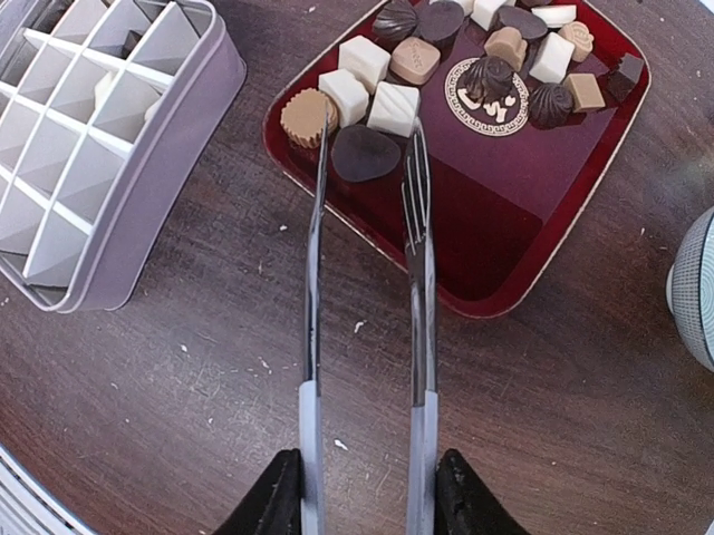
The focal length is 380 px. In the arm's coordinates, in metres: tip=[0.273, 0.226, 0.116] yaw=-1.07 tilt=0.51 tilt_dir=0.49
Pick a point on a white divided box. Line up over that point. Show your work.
White divided box: pixel (56, 149)
Going straight down, the gripper lands at: (367, 385)
Error right in the picture ≈ -0.193 m
Error up in the picture ≈ 0.137 m
Picture right, in the arm's axes = (cos(yaw), sin(yaw)) = (cos(-1.07), sin(-1.07)) = (0.480, -0.877)
Picture up, in the arm's axes = (-sin(yaw), cos(yaw)) = (0.877, 0.480)
Move = error right · picture right + error up · picture up = -0.193 · (0.480, -0.877) + 0.137 · (0.877, 0.480) = (0.028, 0.235) m
Goal = tip + move = (0.273, 0.226) + (0.028, 0.235) = (0.301, 0.461) m
Length of the move = √(0.028² + 0.235²) = 0.237 m
Already lined up (within 0.02 m)? 0.237 ≥ 0.02, so no
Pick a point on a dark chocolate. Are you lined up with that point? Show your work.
Dark chocolate: pixel (489, 77)
Going straight down, the gripper lands at: (367, 385)
Error right in the picture ≈ 0.073 m
Error up in the picture ≈ 0.170 m
Picture right, in the arm's axes = (cos(yaw), sin(yaw)) = (cos(-1.07), sin(-1.07)) = (0.480, -0.877)
Picture up, in the arm's axes = (-sin(yaw), cos(yaw)) = (0.877, 0.480)
Move = error right · picture right + error up · picture up = 0.073 · (0.480, -0.877) + 0.170 · (0.877, 0.480) = (0.184, 0.018) m
Goal = tip + move = (0.273, 0.226) + (0.184, 0.018) = (0.457, 0.244) m
Length of the move = √(0.184² + 0.018²) = 0.185 m
Lined up (within 0.02 m)? 0.185 ≥ 0.02, so no
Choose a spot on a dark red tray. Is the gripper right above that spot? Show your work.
Dark red tray: pixel (511, 194)
Going straight down, the gripper lands at: (367, 385)
Error right in the picture ≈ 0.084 m
Error up in the picture ≈ 0.104 m
Picture right, in the arm's axes = (cos(yaw), sin(yaw)) = (cos(-1.07), sin(-1.07)) = (0.480, -0.877)
Picture up, in the arm's axes = (-sin(yaw), cos(yaw)) = (0.877, 0.480)
Move = error right · picture right + error up · picture up = 0.084 · (0.480, -0.877) + 0.104 · (0.877, 0.480) = (0.132, -0.024) m
Goal = tip + move = (0.273, 0.226) + (0.132, -0.024) = (0.405, 0.202) m
Length of the move = √(0.132² + (-0.024)²) = 0.134 m
Lined up (within 0.02 m)? 0.134 ≥ 0.02, so no
